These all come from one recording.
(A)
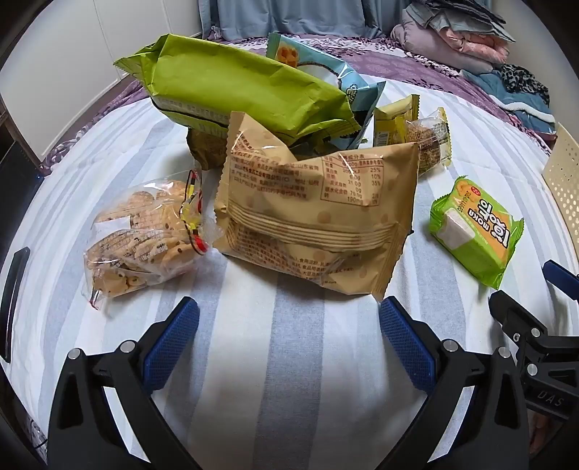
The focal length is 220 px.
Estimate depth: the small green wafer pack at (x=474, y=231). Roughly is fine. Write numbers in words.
one hundred three millimetres
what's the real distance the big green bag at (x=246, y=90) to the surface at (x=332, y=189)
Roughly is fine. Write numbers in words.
seventy-two millimetres
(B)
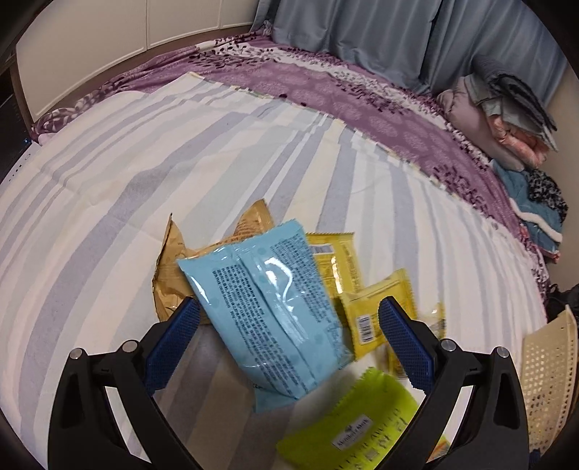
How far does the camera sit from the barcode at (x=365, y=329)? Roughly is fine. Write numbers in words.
one hundred forty-eight millimetres
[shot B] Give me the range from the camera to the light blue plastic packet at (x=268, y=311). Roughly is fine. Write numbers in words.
one hundred fourteen millimetres
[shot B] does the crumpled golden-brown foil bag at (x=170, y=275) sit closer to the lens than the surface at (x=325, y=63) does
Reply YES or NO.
YES
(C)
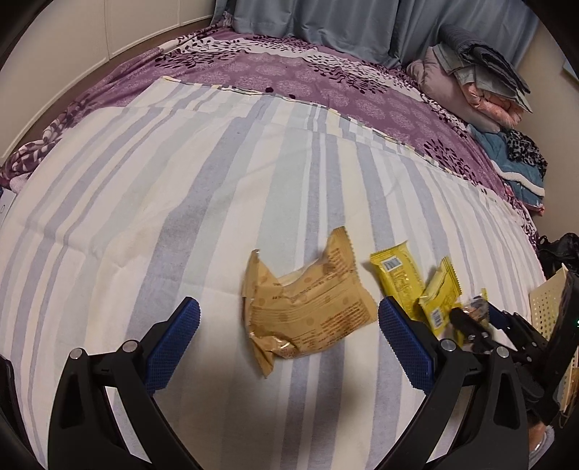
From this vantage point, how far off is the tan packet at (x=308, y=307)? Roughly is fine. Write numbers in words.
one hundred twenty-four millimetres
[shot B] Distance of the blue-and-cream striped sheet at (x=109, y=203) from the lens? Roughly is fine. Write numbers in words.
one hundred sixty-nine millimetres
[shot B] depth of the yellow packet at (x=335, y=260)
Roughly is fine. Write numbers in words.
one hundred seventy-three millimetres
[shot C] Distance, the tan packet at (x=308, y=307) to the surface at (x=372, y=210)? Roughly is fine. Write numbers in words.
one hundred fifty-seven millimetres
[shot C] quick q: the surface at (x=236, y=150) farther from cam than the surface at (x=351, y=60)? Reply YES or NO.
NO
